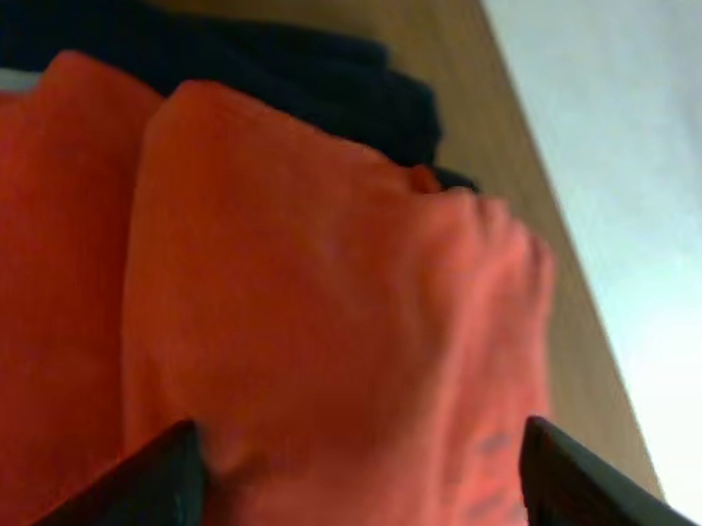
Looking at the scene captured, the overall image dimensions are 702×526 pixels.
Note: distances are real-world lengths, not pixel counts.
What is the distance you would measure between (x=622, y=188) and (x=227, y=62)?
0.353 meters

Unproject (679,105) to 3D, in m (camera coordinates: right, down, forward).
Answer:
(0.250, -0.120, 0.370)

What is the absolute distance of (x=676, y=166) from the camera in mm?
393

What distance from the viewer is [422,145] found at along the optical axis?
31.3cm

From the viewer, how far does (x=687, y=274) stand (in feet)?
1.405

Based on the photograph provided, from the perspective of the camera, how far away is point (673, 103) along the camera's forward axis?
37.2 centimetres

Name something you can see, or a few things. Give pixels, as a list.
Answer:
- orange-red T-shirt [333,299]

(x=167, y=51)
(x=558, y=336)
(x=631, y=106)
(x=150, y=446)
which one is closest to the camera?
(x=150, y=446)

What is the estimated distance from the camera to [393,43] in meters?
0.348

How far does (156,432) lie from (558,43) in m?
0.432

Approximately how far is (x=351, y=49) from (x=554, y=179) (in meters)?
0.260

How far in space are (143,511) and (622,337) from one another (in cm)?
53.2

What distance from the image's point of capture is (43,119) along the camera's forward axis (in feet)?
0.367

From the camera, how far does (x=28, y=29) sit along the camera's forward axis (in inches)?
7.69

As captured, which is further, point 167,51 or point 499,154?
point 499,154

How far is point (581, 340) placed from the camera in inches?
18.56

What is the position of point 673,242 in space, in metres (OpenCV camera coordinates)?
(0.280, -0.018, 0.423)

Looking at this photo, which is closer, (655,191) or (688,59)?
(688,59)
